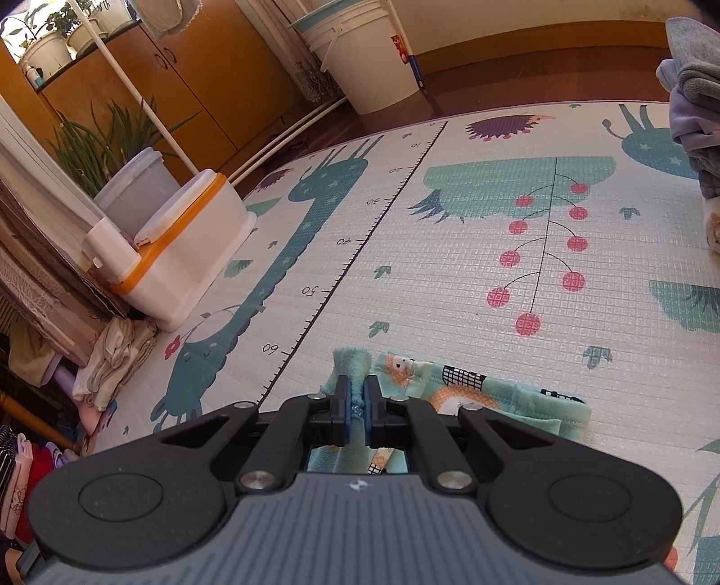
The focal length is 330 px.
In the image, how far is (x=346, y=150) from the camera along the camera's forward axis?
848mm

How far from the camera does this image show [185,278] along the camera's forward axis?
67.6 cm

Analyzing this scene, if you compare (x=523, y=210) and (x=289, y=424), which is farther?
(x=523, y=210)

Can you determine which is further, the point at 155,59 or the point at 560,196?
the point at 155,59

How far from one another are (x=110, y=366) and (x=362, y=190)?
2.256 ft

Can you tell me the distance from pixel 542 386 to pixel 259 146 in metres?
1.58

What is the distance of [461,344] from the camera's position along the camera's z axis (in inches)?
11.77

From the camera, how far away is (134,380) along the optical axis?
63.2 centimetres

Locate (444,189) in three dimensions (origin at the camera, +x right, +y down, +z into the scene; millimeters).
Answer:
(137, -175, 482)

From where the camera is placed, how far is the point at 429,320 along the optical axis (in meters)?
0.34

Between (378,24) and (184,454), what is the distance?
1.26 metres

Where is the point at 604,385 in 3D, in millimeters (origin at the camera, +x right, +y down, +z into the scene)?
(191, 63, 199)

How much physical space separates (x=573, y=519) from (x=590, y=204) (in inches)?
15.62

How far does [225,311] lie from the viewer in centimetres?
58.5

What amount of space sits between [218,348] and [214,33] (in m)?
1.56

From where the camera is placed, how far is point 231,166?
1345 mm

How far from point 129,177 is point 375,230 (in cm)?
78.7

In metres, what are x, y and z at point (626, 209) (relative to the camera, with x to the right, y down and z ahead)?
(0.307, -0.106, 0.277)

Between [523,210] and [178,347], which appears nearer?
[523,210]

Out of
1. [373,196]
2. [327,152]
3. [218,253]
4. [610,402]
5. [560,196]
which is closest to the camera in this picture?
[610,402]

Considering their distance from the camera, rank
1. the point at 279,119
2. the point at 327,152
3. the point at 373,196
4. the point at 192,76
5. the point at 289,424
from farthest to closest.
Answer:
1. the point at 279,119
2. the point at 192,76
3. the point at 327,152
4. the point at 373,196
5. the point at 289,424

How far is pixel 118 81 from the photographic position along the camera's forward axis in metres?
0.84

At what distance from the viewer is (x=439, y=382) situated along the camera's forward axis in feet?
0.89
